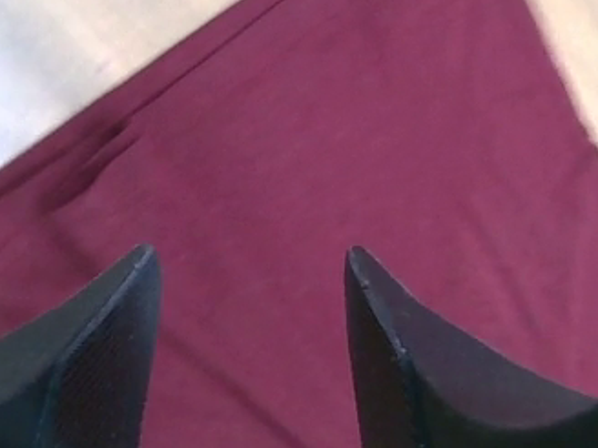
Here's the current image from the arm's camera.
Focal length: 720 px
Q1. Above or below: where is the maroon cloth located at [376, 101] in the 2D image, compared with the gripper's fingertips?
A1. Above

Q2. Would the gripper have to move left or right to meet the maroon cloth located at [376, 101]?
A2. Right

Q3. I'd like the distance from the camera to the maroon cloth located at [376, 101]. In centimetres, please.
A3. 34.5 centimetres

